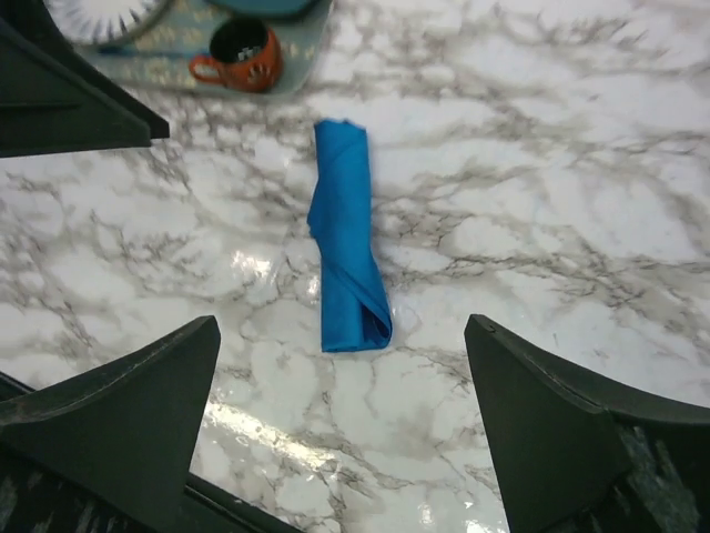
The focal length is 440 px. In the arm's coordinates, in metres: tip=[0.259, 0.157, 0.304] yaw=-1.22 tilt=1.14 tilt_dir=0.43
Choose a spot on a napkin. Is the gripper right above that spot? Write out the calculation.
Napkin: at (356, 322)
Spot straight below the gripper: (406, 365)
Offset right in the picture ≈ -0.043 m
Offset up in the picture ≈ 0.038 m
Picture right, in the arm's axes = (cos(yaw), sin(yaw)) = (cos(-1.22), sin(-1.22)) = (0.344, -0.939)
Picture up, in the arm's axes = (-sin(yaw), cos(yaw)) = (0.939, 0.344)
Move = offset right × picture right + offset up × picture up = -0.043 × (0.344, -0.939) + 0.038 × (0.939, 0.344) = (0.021, 0.053) m
Target = tip + move = (0.259, 0.157) + (0.021, 0.053) = (0.280, 0.210) m
Distance to move = √(0.021² + 0.053²) = 0.057 m
Lined up (within 0.02 m)? 0.057 ≥ 0.02, so no
